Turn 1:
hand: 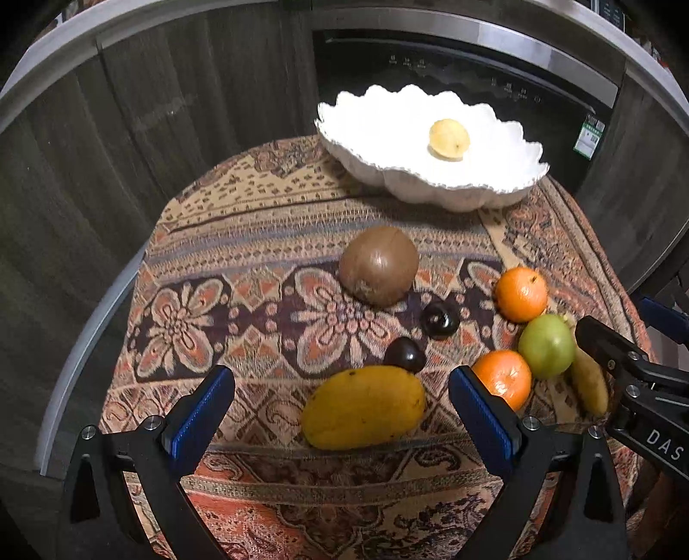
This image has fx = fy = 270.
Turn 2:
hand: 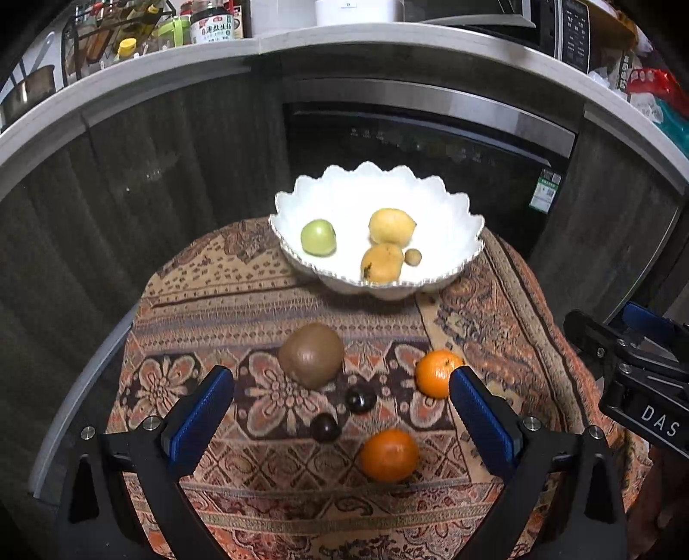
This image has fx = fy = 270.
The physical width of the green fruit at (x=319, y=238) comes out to 4.6 centimeters.
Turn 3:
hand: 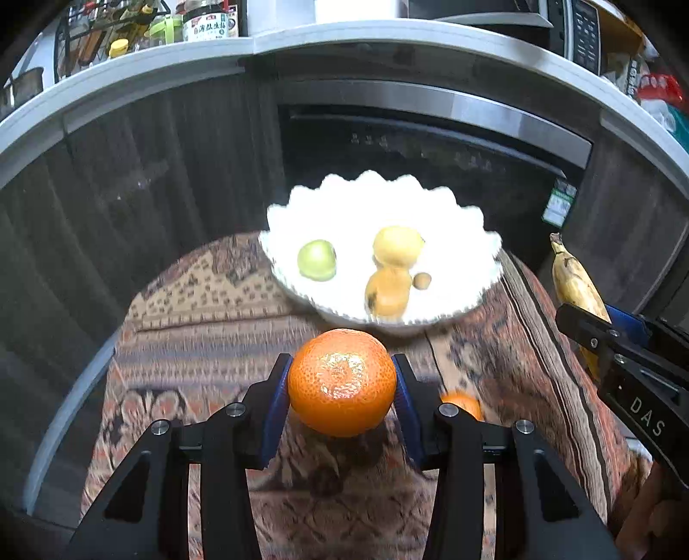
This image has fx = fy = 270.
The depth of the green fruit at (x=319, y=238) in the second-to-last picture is 33.0 centimeters.
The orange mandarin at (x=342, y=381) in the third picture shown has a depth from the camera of 9.2 centimeters.
